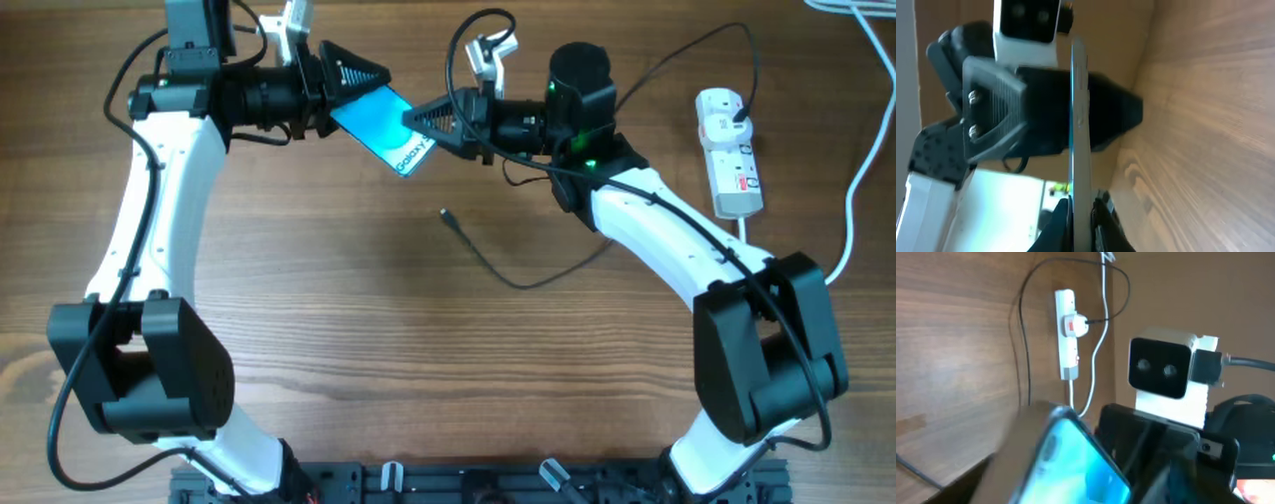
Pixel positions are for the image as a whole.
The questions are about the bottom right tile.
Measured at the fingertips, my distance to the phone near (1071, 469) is 1.9 centimetres.
